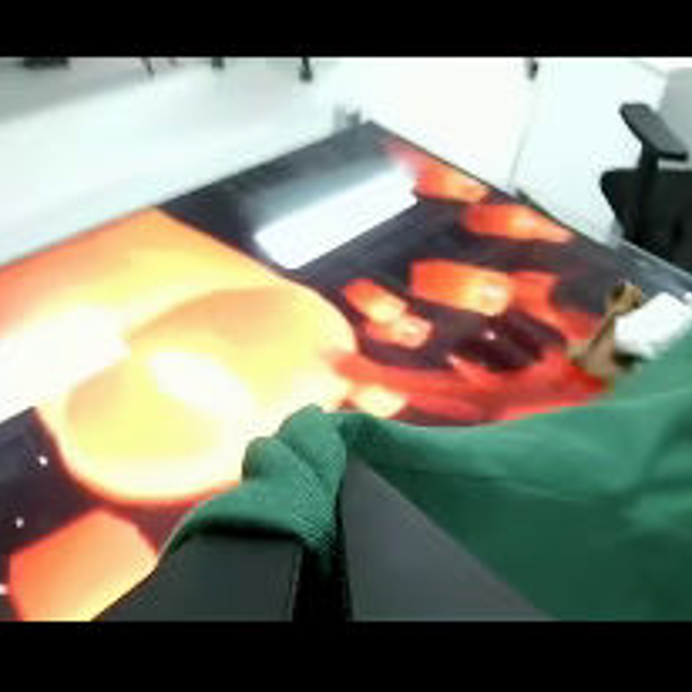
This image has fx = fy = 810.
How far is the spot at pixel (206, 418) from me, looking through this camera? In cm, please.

89.5 cm

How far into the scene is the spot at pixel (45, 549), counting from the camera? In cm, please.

74.5 cm

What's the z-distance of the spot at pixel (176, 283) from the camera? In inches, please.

41.9 in

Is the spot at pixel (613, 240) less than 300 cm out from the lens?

yep

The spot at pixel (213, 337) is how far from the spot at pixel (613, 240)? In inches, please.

26.5 in

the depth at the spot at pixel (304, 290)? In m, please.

1.089 m

